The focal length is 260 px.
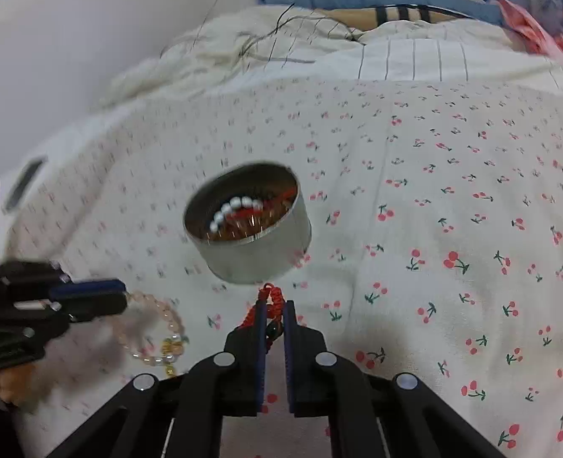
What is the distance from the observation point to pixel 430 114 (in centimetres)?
26.2

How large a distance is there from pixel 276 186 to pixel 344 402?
184 mm

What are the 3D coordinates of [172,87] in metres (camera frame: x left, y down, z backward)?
(0.314, -0.421, -0.632)

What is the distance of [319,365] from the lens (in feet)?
0.245

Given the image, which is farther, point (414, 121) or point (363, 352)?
point (414, 121)

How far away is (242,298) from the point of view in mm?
181

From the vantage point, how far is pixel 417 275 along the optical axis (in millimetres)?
145

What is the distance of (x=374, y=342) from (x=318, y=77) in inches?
19.37

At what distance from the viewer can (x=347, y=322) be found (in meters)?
0.142

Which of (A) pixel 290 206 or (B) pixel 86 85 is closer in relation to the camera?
(A) pixel 290 206

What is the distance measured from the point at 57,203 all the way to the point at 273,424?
479mm

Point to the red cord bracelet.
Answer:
(272, 295)

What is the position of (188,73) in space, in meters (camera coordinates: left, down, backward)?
(0.274, -0.475, -0.648)

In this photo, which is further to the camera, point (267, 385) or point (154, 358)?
point (154, 358)

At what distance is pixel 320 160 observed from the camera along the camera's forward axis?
273mm

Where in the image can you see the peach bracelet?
(165, 318)

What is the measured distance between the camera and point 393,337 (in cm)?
12.4

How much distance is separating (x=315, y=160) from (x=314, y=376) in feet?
0.782

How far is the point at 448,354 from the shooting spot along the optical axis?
10.8 cm
